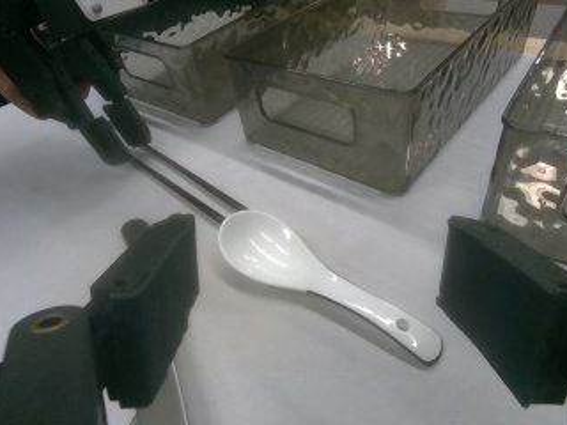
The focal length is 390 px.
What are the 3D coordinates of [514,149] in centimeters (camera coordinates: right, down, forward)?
(10.9, -3.0, 17.9)

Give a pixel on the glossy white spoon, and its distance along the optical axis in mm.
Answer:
(300,266), 225 mm

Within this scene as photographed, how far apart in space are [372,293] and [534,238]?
9.0cm

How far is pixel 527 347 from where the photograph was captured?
0.239 feet

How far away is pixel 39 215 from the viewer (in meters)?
0.30

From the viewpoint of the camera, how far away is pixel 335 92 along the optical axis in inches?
9.27

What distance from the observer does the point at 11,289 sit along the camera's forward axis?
0.25 metres

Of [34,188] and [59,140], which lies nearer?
[34,188]

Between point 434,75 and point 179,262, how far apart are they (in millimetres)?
197

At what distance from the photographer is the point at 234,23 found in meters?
0.34

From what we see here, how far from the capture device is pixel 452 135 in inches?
11.59

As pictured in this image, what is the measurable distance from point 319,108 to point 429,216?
0.340ft

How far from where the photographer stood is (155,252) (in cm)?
7.7

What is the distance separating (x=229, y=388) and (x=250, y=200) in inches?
5.25

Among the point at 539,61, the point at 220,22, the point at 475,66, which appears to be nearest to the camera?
the point at 539,61

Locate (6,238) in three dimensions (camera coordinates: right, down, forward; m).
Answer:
(-0.207, 0.019, 0.286)

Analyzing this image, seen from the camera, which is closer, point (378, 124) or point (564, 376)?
point (564, 376)

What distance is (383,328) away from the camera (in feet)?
0.61
